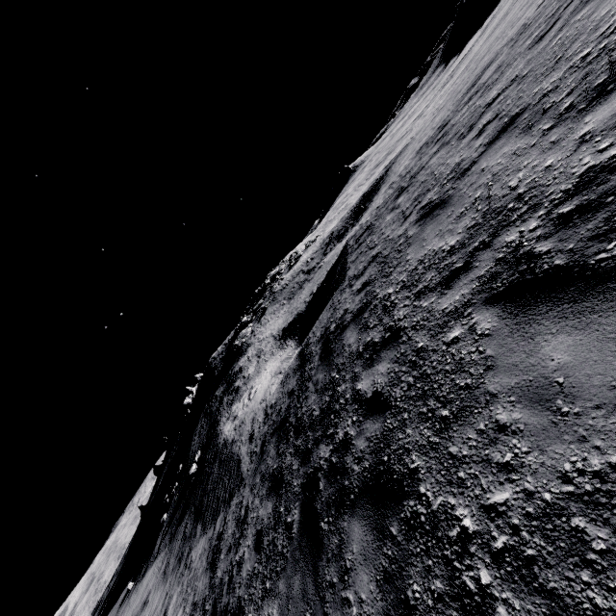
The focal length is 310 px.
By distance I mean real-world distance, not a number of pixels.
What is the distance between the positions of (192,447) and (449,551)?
3132 cm

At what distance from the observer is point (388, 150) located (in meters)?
42.1

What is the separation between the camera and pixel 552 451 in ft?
6.09

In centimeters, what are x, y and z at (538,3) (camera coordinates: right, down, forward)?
(608, -803, 812)

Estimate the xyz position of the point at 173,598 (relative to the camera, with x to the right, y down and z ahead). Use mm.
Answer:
(-4516, 9760, 10359)

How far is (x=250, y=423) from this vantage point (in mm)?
13297

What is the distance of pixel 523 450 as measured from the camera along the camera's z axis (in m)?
2.03

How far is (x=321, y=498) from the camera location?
14.3 feet

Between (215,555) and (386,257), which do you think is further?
(215,555)

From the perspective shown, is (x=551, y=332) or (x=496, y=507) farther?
(x=551, y=332)

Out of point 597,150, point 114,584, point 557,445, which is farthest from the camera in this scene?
point 114,584

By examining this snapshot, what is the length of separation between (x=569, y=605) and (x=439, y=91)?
144 ft

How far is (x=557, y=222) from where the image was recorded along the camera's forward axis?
9.21 feet

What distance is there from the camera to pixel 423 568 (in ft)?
7.57

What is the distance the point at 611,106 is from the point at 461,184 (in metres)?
2.54

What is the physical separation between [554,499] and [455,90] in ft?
55.5

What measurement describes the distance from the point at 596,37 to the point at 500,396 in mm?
5118

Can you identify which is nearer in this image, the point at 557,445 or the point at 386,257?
the point at 557,445

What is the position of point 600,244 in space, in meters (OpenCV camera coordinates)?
(2.16, -0.47, 2.28)

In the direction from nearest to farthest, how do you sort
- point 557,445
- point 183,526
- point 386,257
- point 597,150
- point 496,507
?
point 557,445, point 496,507, point 597,150, point 386,257, point 183,526

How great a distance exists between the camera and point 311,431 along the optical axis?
20.0 ft

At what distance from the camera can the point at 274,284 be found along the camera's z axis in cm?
3825

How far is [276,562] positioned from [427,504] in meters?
3.51
